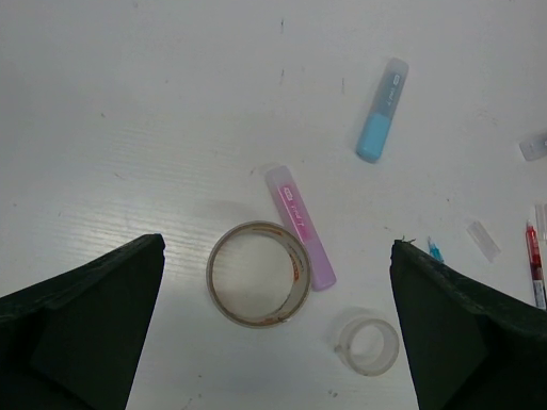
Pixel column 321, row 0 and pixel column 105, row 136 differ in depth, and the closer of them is pixel column 105, row 136.
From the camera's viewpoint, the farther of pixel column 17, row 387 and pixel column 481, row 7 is pixel column 481, row 7.
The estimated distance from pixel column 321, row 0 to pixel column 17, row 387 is 0.451 metres.
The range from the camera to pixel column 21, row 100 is 0.361 metres.
